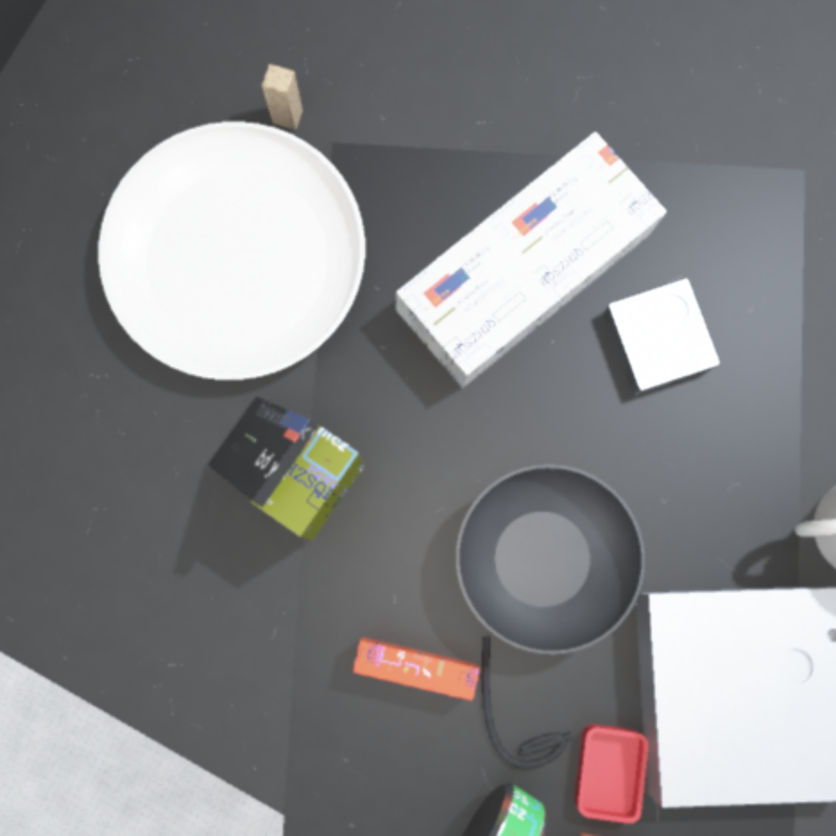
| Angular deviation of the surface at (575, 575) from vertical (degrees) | 89 |
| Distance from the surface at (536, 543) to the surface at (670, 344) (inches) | 8 |
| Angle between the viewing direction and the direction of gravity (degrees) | 10 |
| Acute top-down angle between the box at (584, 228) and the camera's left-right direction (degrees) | 40 |
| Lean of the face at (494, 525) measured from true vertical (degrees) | 60 |
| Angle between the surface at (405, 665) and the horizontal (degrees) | 0 |
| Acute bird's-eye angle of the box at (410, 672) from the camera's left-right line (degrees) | 13 |
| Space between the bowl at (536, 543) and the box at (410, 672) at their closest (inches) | 1 |
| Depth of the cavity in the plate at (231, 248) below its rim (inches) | 1 |
